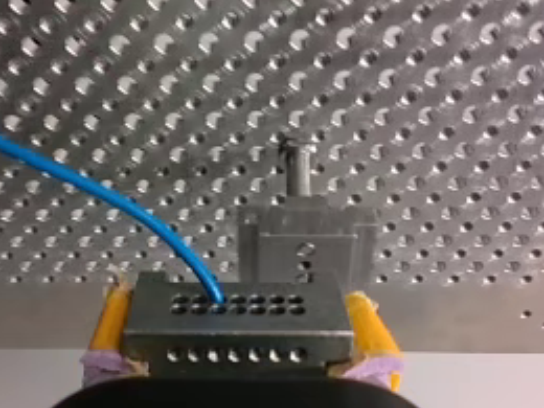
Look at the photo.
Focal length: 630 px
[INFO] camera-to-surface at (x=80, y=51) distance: 272 millimetres.
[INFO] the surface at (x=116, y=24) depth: 262 millimetres.
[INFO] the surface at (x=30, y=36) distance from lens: 268 millimetres.
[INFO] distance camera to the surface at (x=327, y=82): 285 millimetres.
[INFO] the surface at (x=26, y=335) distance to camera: 384 millimetres.
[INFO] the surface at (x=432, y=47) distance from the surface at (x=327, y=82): 46 millimetres.
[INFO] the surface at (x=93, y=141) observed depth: 297 millimetres.
